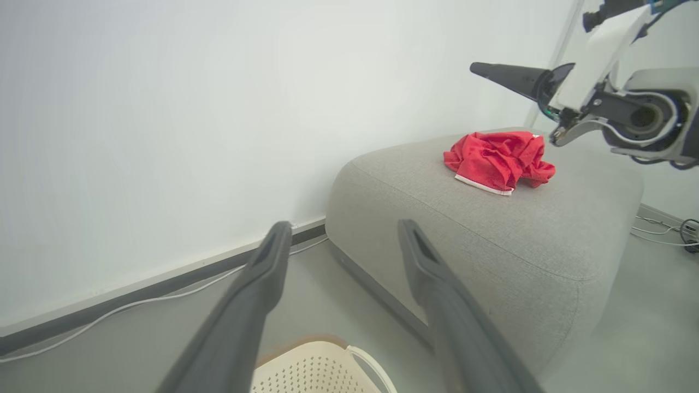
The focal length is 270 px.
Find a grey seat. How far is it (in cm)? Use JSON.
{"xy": [491, 234], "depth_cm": 42.7}
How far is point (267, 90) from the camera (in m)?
0.577
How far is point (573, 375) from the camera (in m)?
0.571
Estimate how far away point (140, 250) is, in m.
0.569
